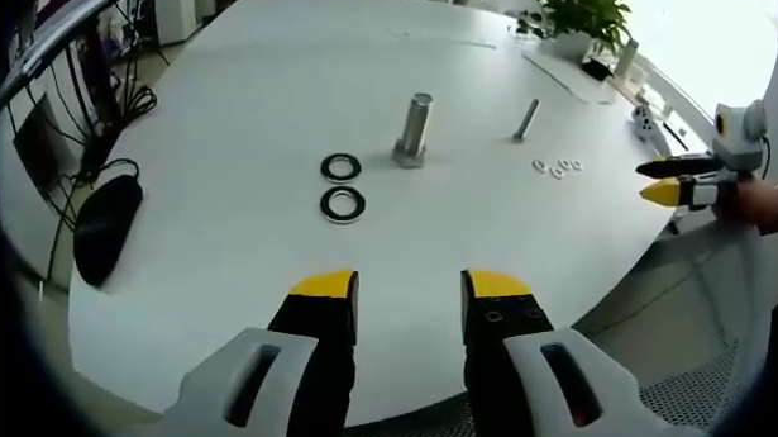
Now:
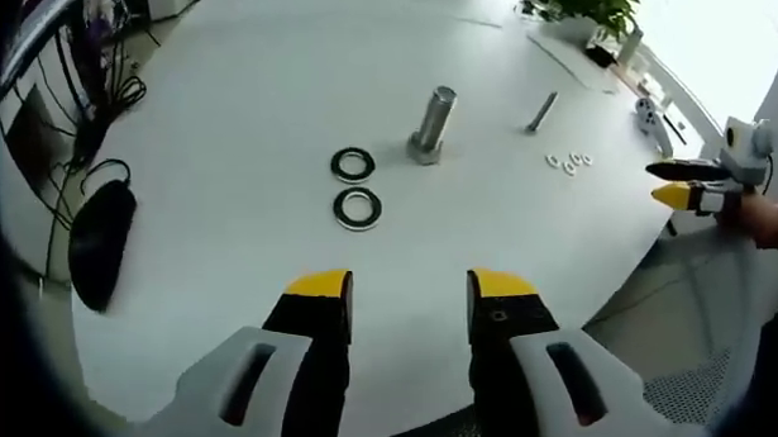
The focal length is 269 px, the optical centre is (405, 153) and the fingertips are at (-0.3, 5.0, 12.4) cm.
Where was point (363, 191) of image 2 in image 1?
[348, 190]
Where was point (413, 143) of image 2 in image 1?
[397, 149]
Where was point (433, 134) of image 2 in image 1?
[415, 139]
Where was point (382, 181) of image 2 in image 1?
[367, 182]
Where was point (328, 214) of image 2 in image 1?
[315, 210]
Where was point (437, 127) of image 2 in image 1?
[417, 131]
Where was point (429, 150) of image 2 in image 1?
[412, 154]
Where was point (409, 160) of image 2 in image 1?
[392, 163]
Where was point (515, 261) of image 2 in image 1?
[502, 260]
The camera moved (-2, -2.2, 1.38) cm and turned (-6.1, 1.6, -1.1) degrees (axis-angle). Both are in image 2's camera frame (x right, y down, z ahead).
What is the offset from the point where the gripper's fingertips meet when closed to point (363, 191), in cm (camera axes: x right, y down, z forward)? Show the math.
Same point in image 1: (348, 190)
Lens distortion: small
Corrected for the turn = (348, 190) rotated by (6.1, -1.6, 1.1) degrees = (340, 160)
Parallax in y = 160 − 191 = -31 px
Pixels from centre = 160 − 153 = 7 px
Depth = (focal length × move down − pixels from centre × move ahead) ÷ parallax = (269 × (-2.2) − 7 × 1.38) ÷ (-31) = (-591.8 − 9.66) ÷ (-31) = -601.46 ÷ (-31) = 19.4 cm
Right of the camera = (x − centre x) × depth ÷ focal length = (363 − 405) × 19.4 ÷ 269 = -3.0 cm
Down from the camera = (y − centre y) × depth ÷ focal length = (191 − 153) × 19.4 ÷ 269 = 2.7 cm
From the fingertips = (right, down, depth) − fingertips = (-3.0, 2.7, 19.4) − (-0.3, 5.0, 12.4) = (-2.7, -2.3, 7.0) cm
Between the fingers? no
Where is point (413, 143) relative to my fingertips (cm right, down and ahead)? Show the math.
Same point in image 1: (397, 149)
Lens distortion: small
Corrected for the turn = (397, 149) rotated by (6.1, -1.6, 1.1) degrees = (390, 120)
Parallax in x = 390 − 413 = -23 px
Pixels from centre = 390 − 405 = -15 px
Depth = (focal length × move right − pixels from centre × move ahead) ÷ parallax = (269 × (-2) − (-15) × 1.38) ÷ (-23) = (-538 − (-20.7)) ÷ (-23) = -517.3 ÷ (-23) = 22.5 cm
Right of the camera = (x − centre x) × depth ÷ focal length = (413 − 405) × 22.5 ÷ 269 = 0.7 cm
Down from the camera = (y − centre y) × depth ÷ focal length = (143 − 153) × 22.5 ÷ 269 = -0.8 cm
From the fingertips = (right, down, depth) − fingertips = (0.7, -0.8, 22.5) − (-0.3, 5.0, 12.4) = (1.0, -5.8, 10.1) cm
Between the fingers? no
